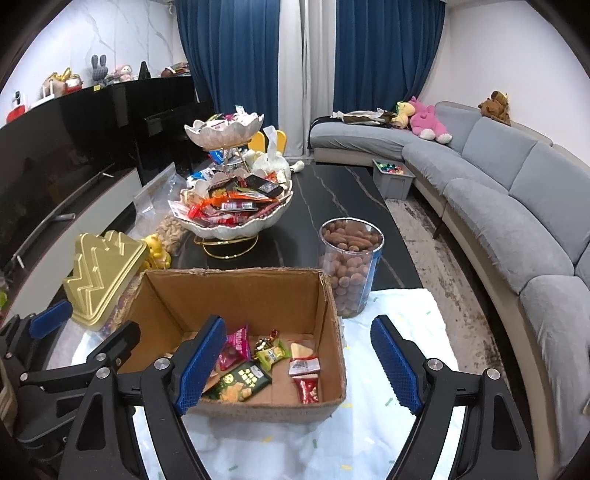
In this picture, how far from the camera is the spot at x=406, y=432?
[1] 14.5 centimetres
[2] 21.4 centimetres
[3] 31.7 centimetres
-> 2
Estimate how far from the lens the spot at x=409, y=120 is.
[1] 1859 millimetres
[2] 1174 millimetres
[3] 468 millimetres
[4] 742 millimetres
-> 1
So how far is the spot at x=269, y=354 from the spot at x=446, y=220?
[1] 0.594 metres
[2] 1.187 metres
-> 2
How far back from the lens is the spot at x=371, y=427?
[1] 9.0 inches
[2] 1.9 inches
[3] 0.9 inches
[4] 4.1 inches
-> 1
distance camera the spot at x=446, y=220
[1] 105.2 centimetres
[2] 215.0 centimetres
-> 1
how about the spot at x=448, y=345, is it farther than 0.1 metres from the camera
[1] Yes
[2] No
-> 1
